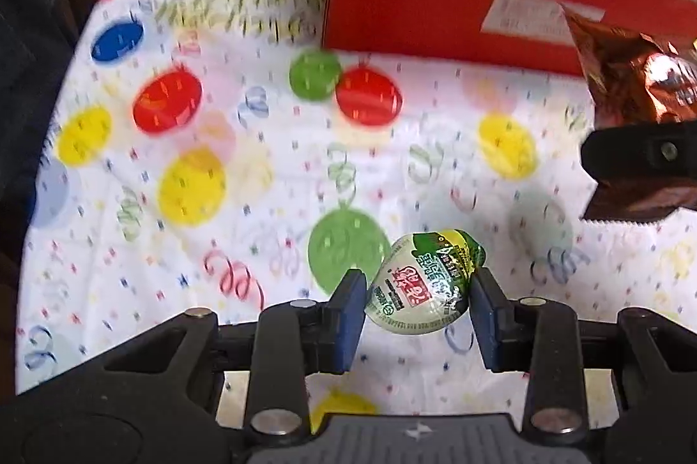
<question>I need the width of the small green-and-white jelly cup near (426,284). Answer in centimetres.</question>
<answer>Roughly 2.9 centimetres</answer>
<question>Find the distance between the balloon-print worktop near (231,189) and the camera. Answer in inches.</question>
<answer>Roughly 9.6 inches</answer>
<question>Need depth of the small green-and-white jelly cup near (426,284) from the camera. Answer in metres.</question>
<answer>Roughly 0.149 metres</answer>
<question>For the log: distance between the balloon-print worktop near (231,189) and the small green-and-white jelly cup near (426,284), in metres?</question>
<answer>Roughly 0.142 metres</answer>
